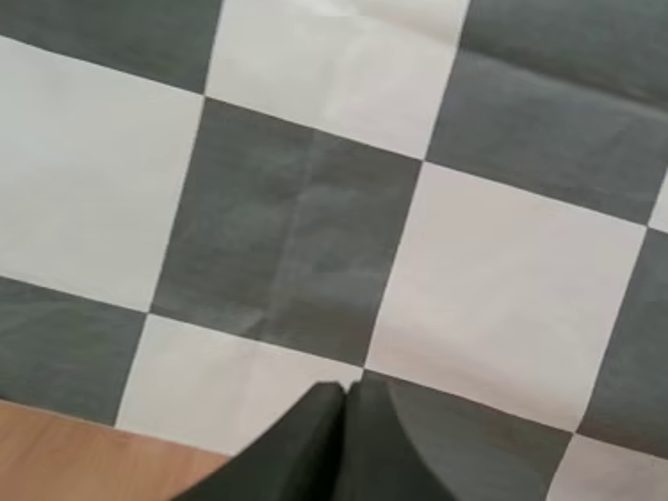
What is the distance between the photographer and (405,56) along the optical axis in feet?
1.465

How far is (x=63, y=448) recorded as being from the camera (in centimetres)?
47.0

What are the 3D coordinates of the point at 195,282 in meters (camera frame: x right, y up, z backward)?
(-0.094, -0.022, -0.497)

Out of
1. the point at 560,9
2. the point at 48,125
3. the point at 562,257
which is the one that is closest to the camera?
the point at 560,9

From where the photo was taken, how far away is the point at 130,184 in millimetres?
489

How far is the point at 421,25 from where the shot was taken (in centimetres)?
44.0

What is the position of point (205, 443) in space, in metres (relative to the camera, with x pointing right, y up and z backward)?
(-0.087, -0.133, -0.500)

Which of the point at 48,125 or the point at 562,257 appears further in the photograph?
the point at 48,125

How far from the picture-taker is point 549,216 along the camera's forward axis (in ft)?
1.474

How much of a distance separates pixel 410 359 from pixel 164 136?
0.744 ft

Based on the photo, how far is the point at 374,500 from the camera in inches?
2.97

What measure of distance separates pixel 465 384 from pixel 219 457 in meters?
0.177

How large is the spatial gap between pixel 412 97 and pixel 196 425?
27.0cm

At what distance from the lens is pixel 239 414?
50.1cm

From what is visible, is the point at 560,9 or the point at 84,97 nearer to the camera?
the point at 560,9

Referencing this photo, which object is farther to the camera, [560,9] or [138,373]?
[138,373]

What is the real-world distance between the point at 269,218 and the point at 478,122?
0.514 ft

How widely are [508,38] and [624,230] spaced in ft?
0.489

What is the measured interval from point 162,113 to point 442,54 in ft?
0.625

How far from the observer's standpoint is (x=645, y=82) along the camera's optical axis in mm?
420

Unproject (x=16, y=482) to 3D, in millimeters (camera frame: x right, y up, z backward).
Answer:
(-184, -135, -437)

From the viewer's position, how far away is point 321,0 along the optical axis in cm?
44.6

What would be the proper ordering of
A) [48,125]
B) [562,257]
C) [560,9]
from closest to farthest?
1. [560,9]
2. [562,257]
3. [48,125]
